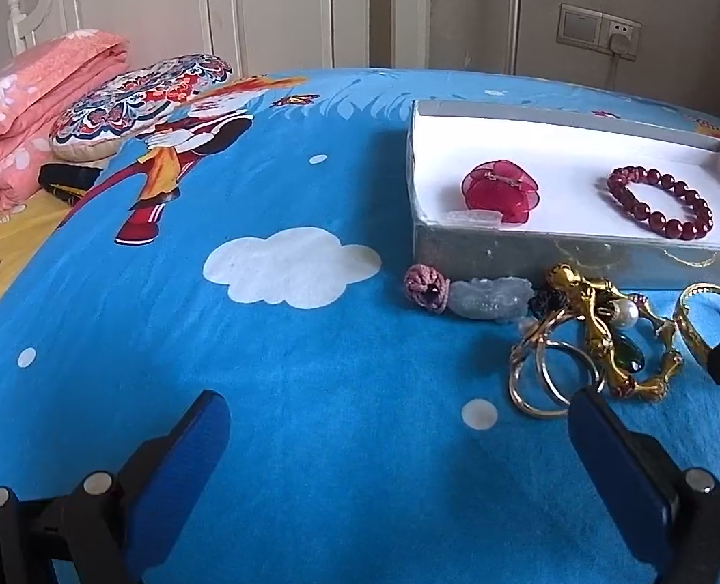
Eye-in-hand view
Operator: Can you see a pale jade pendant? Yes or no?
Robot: Yes.
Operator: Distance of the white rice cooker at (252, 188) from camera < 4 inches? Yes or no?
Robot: I can't tell, because I don't see any white rice cooker.
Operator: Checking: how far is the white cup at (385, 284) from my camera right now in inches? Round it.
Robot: This photo doesn't show any white cup.
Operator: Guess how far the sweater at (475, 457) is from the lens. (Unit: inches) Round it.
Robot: I can't find the sweater in this picture.
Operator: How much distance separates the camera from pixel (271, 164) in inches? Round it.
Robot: 11 inches.
